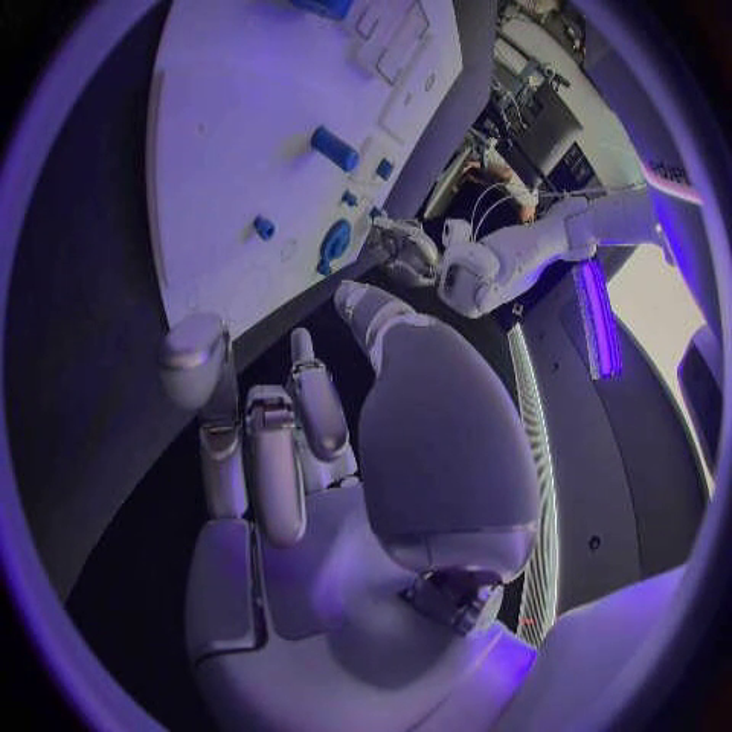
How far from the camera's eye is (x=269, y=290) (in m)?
0.230

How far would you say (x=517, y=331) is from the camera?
2.341 m

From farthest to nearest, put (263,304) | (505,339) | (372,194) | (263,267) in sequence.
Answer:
(505,339) → (372,194) → (263,304) → (263,267)

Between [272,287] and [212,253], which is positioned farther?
[272,287]

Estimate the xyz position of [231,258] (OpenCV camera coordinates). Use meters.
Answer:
(-0.103, -0.068, 0.137)

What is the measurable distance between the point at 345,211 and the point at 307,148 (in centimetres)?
14.7

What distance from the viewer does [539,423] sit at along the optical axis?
1.301 m

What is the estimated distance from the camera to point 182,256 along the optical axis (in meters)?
0.093

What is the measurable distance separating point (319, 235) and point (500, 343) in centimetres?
273.6

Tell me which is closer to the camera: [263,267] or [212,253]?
[212,253]

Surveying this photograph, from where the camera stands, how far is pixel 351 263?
0.466 meters

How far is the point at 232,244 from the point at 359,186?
0.197 meters

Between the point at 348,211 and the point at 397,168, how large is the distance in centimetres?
12.3

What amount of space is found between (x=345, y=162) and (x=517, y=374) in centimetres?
251.2

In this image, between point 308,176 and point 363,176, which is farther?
point 363,176

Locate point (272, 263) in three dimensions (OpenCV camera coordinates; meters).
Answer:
(-0.095, -0.088, 0.201)

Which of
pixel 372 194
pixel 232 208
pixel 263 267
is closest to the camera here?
pixel 232 208

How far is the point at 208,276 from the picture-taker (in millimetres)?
126

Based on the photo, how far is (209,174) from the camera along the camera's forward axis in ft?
0.251

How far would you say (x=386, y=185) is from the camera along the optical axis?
30.7cm

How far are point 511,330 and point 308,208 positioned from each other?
329.2 cm

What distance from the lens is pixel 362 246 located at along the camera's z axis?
1.425 ft

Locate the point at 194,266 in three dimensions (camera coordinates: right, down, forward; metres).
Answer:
(-0.112, -0.054, 0.107)
